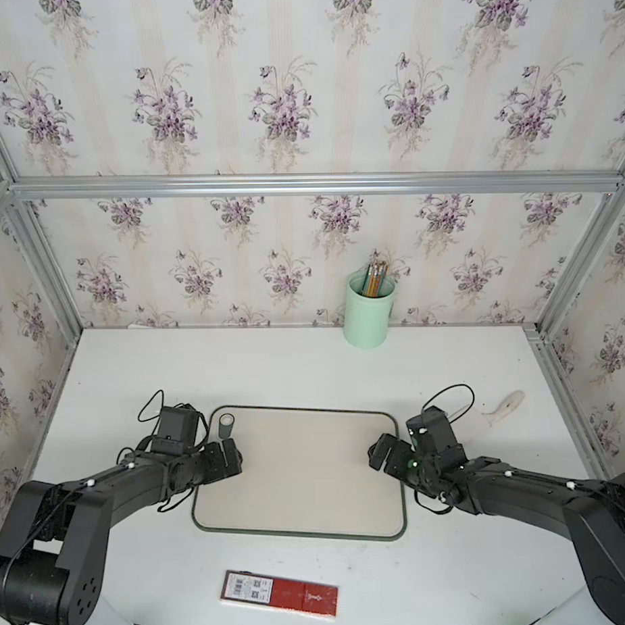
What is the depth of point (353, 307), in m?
1.111
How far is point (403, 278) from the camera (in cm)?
118.2
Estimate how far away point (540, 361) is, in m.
1.178
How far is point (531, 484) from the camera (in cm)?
58.1
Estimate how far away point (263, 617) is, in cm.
81.0
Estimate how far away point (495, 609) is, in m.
0.819
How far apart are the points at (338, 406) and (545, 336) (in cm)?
62.5
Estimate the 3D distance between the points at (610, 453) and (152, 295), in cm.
109.1
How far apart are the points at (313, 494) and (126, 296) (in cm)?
66.8
